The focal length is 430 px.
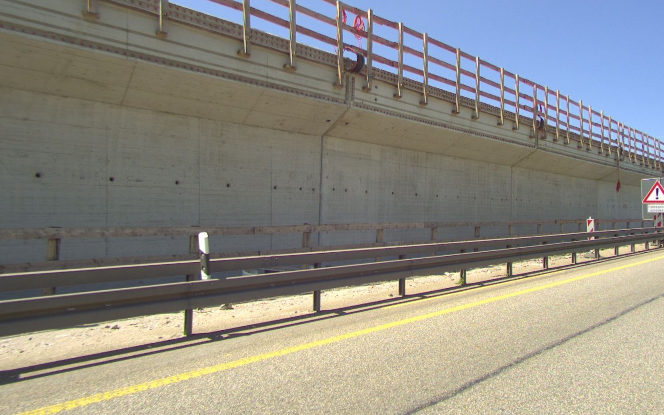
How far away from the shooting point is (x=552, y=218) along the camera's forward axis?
54.3ft

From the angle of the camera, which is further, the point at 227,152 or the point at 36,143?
the point at 227,152

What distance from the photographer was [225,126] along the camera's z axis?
31.1 feet

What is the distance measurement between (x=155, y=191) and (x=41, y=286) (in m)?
4.43

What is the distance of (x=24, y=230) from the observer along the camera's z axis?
717 centimetres

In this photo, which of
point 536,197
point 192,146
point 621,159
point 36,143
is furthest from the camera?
point 621,159

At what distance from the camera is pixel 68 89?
7453mm

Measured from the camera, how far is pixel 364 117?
1106cm

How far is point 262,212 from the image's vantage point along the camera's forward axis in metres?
10.0

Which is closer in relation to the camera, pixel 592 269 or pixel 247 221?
pixel 247 221

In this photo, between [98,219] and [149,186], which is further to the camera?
[149,186]

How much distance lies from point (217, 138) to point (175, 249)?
2448 millimetres

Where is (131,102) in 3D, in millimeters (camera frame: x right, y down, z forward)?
(-3793, -1906, 8201)

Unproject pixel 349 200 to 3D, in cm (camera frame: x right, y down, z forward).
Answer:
(48, -18, 1176)

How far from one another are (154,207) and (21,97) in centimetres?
275

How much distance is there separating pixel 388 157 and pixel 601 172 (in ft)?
54.5

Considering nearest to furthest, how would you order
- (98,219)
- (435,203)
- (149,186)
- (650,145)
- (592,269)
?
(98,219)
(149,186)
(592,269)
(435,203)
(650,145)

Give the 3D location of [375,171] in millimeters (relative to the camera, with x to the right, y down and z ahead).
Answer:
(1271, -1006, 12438)

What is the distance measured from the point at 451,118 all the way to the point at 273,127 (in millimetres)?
5916

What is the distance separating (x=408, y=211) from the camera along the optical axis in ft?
43.8

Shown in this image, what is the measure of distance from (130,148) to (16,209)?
2.08 m

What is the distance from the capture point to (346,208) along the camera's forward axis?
11.7m

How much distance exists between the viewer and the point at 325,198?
11.2 metres
